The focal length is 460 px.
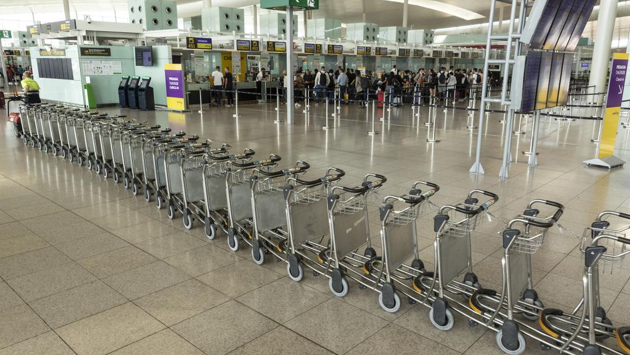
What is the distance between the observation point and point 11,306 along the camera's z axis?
378 centimetres

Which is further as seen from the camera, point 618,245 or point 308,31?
point 308,31

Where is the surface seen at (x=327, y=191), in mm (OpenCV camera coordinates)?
(123, 135, 4369)

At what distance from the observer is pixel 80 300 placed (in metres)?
3.86

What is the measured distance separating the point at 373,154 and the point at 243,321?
23.1ft

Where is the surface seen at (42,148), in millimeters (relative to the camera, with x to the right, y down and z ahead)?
(-6040, -637, 10452)

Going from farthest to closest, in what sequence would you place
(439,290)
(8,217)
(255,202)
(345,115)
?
(345,115) > (8,217) > (255,202) > (439,290)

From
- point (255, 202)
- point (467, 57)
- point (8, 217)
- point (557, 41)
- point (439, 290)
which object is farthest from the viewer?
point (467, 57)

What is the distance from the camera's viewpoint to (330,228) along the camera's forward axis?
3867 mm

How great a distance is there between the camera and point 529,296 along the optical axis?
12.1ft

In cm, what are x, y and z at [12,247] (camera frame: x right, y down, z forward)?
(-321, 74, 500)

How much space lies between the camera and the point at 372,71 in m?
28.2

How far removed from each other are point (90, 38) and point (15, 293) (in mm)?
17199

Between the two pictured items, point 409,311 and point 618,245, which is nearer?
point 409,311

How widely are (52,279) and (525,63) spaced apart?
6.84 metres

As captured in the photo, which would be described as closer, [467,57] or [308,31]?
[308,31]

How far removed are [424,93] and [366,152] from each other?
57.3ft

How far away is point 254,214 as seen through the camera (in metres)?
4.49

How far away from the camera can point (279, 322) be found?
3487 mm

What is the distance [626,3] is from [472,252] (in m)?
48.0

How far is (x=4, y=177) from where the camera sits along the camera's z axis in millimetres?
8063

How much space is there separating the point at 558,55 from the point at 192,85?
16.1 m

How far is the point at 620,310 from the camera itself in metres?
3.64
